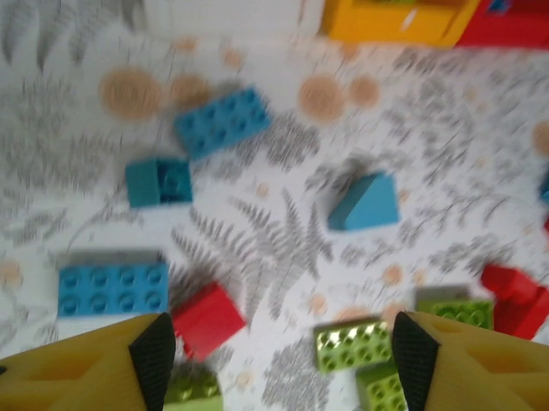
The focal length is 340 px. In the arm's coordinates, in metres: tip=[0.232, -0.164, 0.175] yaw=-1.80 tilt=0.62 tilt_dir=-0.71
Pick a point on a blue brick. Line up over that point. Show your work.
Blue brick: at (92, 290)
Spot straight below the gripper: (213, 273)
Gap right in the image ≈ -0.077 m
Gap up in the image ≈ -0.006 m
Image right, in the arm's axes = (cos(yaw), sin(yaw)) = (cos(-1.80), sin(-1.80)) = (-0.227, -0.974)
Image up, in the arm's axes = (-sin(yaw), cos(yaw)) = (0.974, -0.227)
Move = gap right * image right + gap up * image up = -0.077 * (-0.227, -0.974) + (-0.006) * (0.974, -0.227) = (0.012, 0.076) m
Target = tip + move = (0.232, -0.164) + (0.012, 0.076) = (0.244, -0.088) m
Length of the move = sqrt(0.012^2 + 0.076^2) = 0.077 m
Lined up before moving (within 0.02 m)? 0.077 >= 0.02, so no
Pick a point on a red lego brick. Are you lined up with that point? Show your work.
Red lego brick: at (208, 318)
Spot straight below the gripper: (213, 273)
Gap right in the image ≈ -0.006 m
Gap up in the image ≈ -0.026 m
Image right, in the arm's axes = (cos(yaw), sin(yaw)) = (cos(-1.80), sin(-1.80)) = (-0.227, -0.974)
Image up, in the arm's axes = (-sin(yaw), cos(yaw)) = (0.974, -0.227)
Move = gap right * image right + gap up * image up = -0.006 * (-0.227, -0.974) + (-0.026) * (0.974, -0.227) = (-0.024, 0.012) m
Target = tip + move = (0.232, -0.164) + (-0.024, 0.012) = (0.208, -0.152) m
Length of the move = sqrt((-0.024)^2 + 0.012^2) = 0.027 m
Lined up (within 0.02 m)? 0.027 >= 0.02, so no
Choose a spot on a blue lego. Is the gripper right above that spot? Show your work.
Blue lego: at (235, 117)
Spot straight below the gripper: (213, 273)
Gap right in the image ≈ 0.012 m
Gap up in the image ≈ 0.110 m
Image right, in the arm's axes = (cos(yaw), sin(yaw)) = (cos(-1.80), sin(-1.80)) = (-0.227, -0.974)
Image up, in the arm's axes = (-sin(yaw), cos(yaw)) = (0.974, -0.227)
Move = gap right * image right + gap up * image up = 0.012 * (-0.227, -0.974) + 0.110 * (0.974, -0.227) = (0.104, -0.037) m
Target = tip + move = (0.232, -0.164) + (0.104, -0.037) = (0.336, -0.201) m
Length of the move = sqrt(0.104^2 + (-0.037)^2) = 0.110 m
Lined up (within 0.02 m)? 0.110 >= 0.02, so no
